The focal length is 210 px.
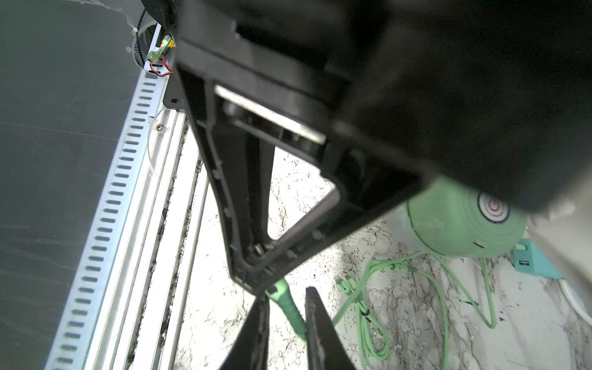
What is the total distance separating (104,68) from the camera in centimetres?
30.8

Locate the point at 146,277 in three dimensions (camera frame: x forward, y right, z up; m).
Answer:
(0.250, -0.171, -0.111)

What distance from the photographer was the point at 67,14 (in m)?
0.325

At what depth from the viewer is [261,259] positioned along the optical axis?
0.235 feet

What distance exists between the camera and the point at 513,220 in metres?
0.178

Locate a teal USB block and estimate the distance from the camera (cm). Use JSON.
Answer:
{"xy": [532, 263], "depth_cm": 26.2}

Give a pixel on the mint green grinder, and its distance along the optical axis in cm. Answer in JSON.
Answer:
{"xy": [461, 224], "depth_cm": 17.6}

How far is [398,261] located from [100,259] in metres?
0.375

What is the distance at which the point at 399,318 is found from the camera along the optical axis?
0.257m

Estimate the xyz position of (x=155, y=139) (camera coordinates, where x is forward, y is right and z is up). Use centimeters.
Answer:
(28.8, -18.5, 5.2)

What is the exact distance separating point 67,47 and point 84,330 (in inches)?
14.48

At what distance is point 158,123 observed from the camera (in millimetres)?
291

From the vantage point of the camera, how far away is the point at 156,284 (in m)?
0.249

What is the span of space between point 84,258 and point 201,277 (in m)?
0.142

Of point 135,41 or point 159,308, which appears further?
point 135,41

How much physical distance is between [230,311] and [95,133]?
0.943 feet

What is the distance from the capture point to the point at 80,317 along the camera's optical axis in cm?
23.6

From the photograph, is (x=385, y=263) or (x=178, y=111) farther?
(x=178, y=111)

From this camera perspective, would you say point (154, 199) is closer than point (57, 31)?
Yes
